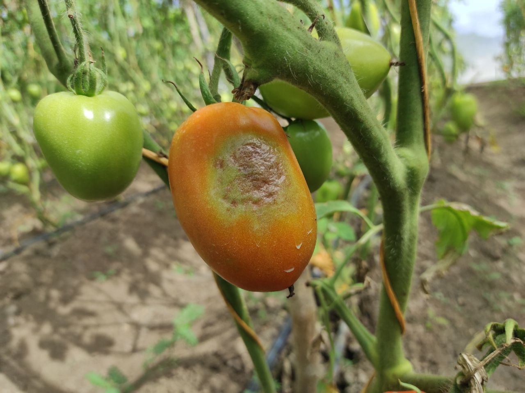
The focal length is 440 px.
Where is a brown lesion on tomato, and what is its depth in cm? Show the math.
Pixel: (250, 174)
Endpoints: (221, 197), (278, 152)
Size in the image = sqrt((278 - 221)**2 + (197 - 152)**2) = 73 px
Actual size ~ 2.5 cm
Depth = focal length * actual size / size in the image = 440 * 2.5 / 73 = 15.1 cm
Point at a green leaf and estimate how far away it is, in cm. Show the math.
Pixel: (460, 226)
Endpoints: (437, 228), (506, 222)
Size in the image = sqrt((506 - 437)**2 + (228 - 222)**2) = 69 px
Actual size ~ 4.3 cm
Depth = focal length * actual size / size in the image = 440 * 4.3 / 69 = 27.4 cm
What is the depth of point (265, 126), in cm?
15.2
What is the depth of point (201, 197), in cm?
14.9
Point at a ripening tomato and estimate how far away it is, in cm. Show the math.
Pixel: (242, 195)
Endpoints: (206, 107), (281, 288)
Size in the image = sqrt((281 - 206)**2 + (288 - 107)**2) = 196 px
Actual size ~ 6.7 cm
Depth = focal length * actual size / size in the image = 440 * 6.7 / 196 = 15.0 cm
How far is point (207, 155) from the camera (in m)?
0.150
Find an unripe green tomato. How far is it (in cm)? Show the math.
Pixel: (361, 66)
Endpoints: (272, 108), (384, 48)
Size in the image = sqrt((384 - 272)**2 + (108 - 48)**2) = 127 px
Actual size ~ 5.6 cm
Depth = focal length * actual size / size in the image = 440 * 5.6 / 127 = 19.4 cm
